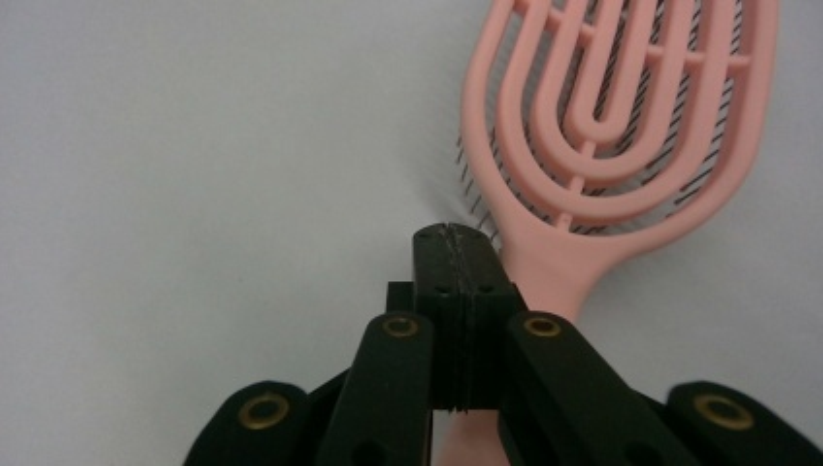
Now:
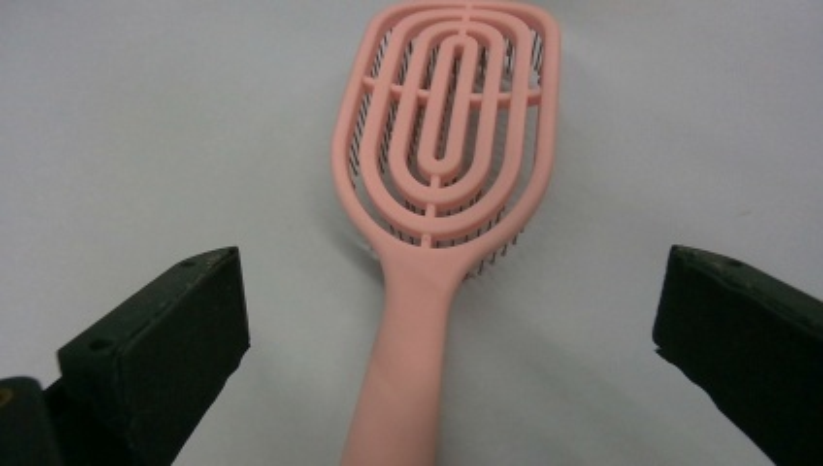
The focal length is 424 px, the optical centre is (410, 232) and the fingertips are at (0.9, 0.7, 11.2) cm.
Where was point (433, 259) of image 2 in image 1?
[570, 246]
